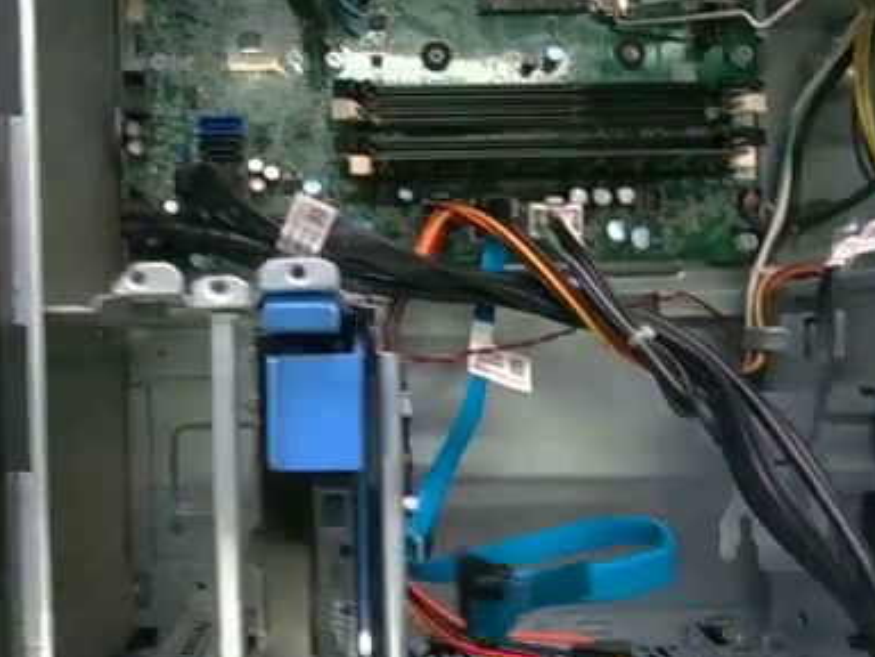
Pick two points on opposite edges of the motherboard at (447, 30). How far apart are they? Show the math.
Real size ≈ 24.3 cm
Opposite edges: (124, 30), (759, 30)
Apparent size = 759 − 124 = 635 px
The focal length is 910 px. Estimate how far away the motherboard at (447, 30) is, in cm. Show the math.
Distance = focal length × real size / apparent size = 910 × 24.3 / 635 = 34.8 cm
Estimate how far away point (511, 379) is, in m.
0.302
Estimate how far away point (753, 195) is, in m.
0.336
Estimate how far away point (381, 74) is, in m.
0.345
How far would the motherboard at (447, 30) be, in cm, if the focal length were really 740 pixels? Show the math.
Distance = focal length × real size / apparent size = 740 × 24.3 / 635 = 28.3 cm
